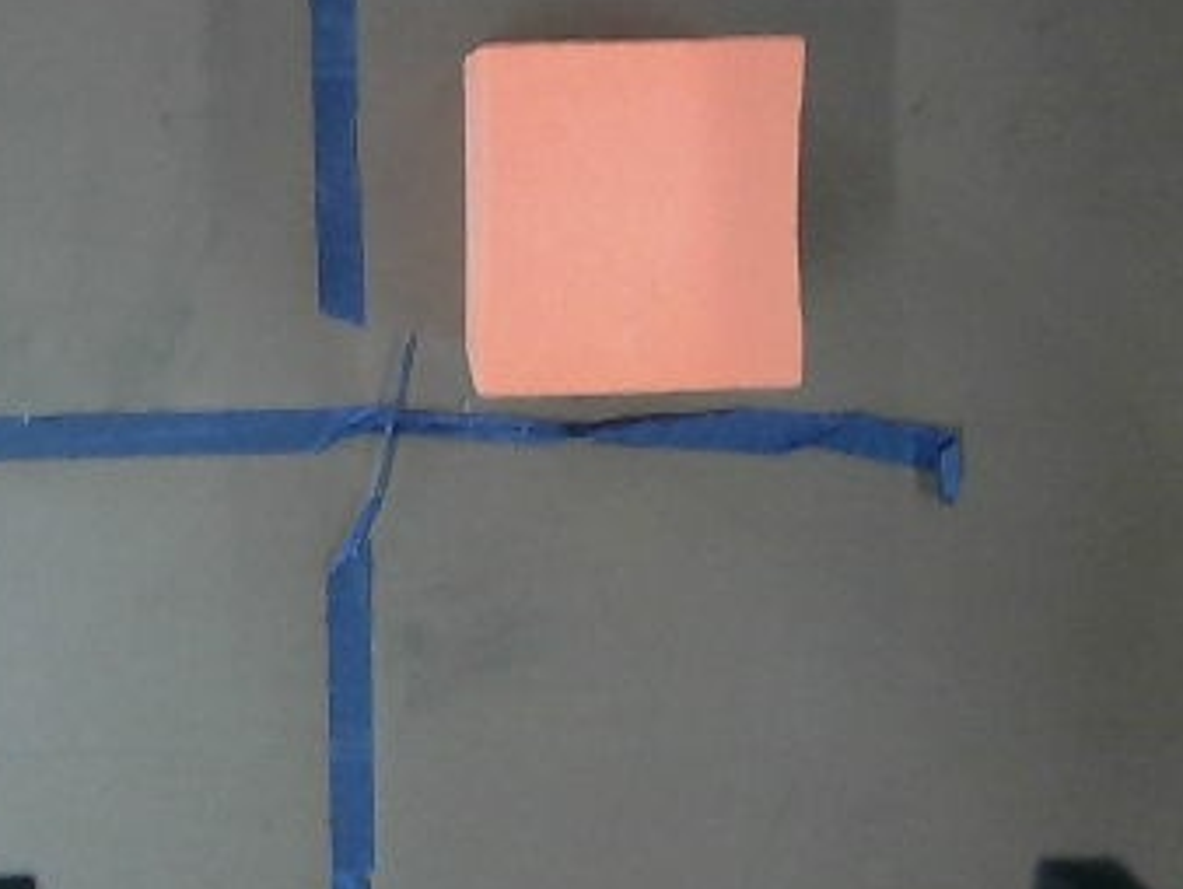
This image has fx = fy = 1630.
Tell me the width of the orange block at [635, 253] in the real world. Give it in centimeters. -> 5.8 centimeters
